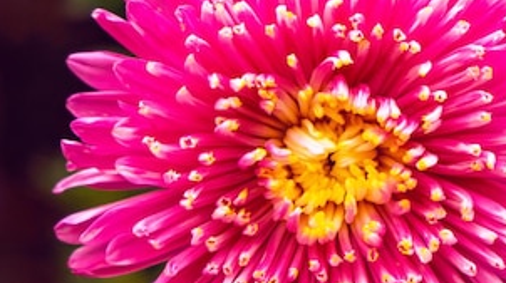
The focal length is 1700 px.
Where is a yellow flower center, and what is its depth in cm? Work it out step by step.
Location: (334, 163)
Edges: (278, 211), (396, 111)
Size in the image = sqrt((396 - 278)^2 + (211 - 111)^2) = 155 px
Actual size: about 2.3 cm
Depth = focal length * actual size / size in the image = 1700 * 2.3 / 155 = 25.2 cm
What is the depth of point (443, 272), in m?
0.246
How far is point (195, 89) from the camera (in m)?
0.238
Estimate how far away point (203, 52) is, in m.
0.237
